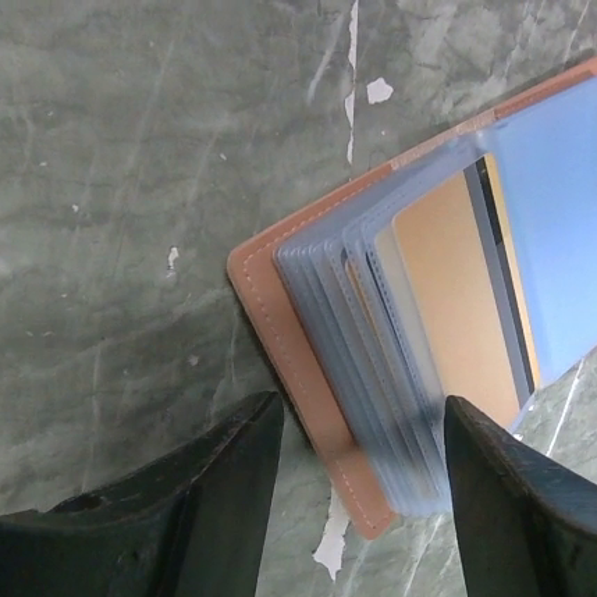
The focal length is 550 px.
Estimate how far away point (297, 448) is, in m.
0.162
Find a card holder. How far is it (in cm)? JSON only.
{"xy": [473, 265], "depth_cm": 15.9}
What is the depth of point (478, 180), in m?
0.157
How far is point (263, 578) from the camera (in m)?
0.165
